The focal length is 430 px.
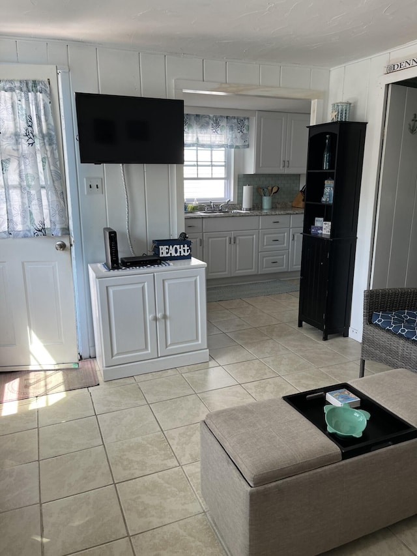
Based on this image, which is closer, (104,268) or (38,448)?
(38,448)

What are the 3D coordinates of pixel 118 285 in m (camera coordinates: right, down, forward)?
(-0.61, 0.05, 2.92)

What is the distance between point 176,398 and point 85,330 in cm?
101

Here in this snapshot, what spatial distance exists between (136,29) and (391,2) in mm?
1488

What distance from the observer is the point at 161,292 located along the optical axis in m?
3.07

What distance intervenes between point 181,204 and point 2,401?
6.25ft

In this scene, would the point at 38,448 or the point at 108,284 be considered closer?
the point at 38,448

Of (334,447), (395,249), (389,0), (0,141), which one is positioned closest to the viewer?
(334,447)

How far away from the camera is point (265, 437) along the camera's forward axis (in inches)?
61.5

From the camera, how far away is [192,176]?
572cm

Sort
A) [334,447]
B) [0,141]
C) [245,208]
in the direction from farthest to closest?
[245,208]
[0,141]
[334,447]

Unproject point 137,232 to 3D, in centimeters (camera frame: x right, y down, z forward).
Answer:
(-56, -36, 338)

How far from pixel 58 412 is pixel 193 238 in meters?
2.90

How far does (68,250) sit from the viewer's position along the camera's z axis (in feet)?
10.00

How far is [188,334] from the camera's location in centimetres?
324

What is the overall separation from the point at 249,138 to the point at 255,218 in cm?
110

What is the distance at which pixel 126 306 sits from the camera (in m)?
2.98

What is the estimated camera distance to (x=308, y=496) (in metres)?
1.47

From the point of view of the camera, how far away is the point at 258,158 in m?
5.50

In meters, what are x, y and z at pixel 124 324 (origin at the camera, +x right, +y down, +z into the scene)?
(-0.59, 0.33, 3.00)

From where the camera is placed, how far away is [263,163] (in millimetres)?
5555

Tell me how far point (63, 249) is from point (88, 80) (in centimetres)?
121

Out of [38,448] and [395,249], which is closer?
[38,448]
